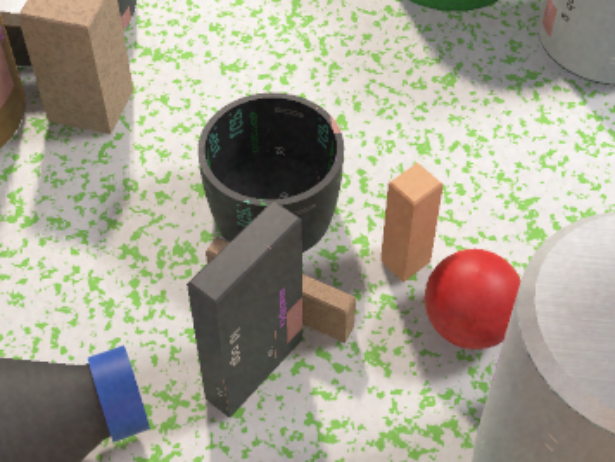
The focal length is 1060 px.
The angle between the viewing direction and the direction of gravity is 35°.
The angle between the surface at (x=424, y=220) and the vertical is 0°.
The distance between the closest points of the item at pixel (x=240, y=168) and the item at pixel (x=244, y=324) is 26 mm.
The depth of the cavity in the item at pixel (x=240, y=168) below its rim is 34 mm.
